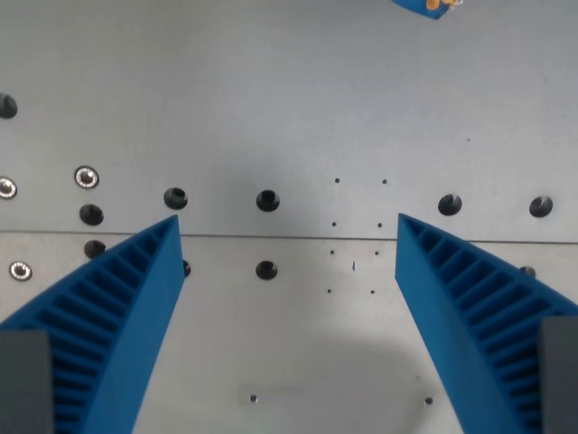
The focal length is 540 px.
[request] Determine the additional camera distance of the spot at x=240, y=401 over the spot at x=52, y=68. Use a full sentence.
[reply] Measured from the camera, the spot at x=240, y=401 sits behind the spot at x=52, y=68 by 5.0 inches.
[request] What depth does the camera see the spot at x=367, y=57 at? Use a full sentence.
[reply] The spot at x=367, y=57 is at a depth of 14.8 inches.
[request] how far is the spot at x=522, y=24 from the spot at x=168, y=206 in real life
Use a full sentence.
[reply] As the crow flies, the spot at x=168, y=206 to the spot at x=522, y=24 is 11.1 inches.
[request] Judge whether the spot at x=522, y=24 lies more than 7 inches away from the camera. Yes or no?
[reply] Yes
[request] Distance from camera to the spot at x=512, y=138: does it exceed 11 inches? Yes or no?
[reply] Yes
[request] the depth at the spot at x=452, y=64? Use a full sentence.
[reply] In this image, the depth of the spot at x=452, y=64 is roughly 14.9 inches.
[request] Give the depth of the spot at x=168, y=206 relative to the camera. Use a full sentence.
[reply] The spot at x=168, y=206 lies at roughly 16.5 inches from the camera.
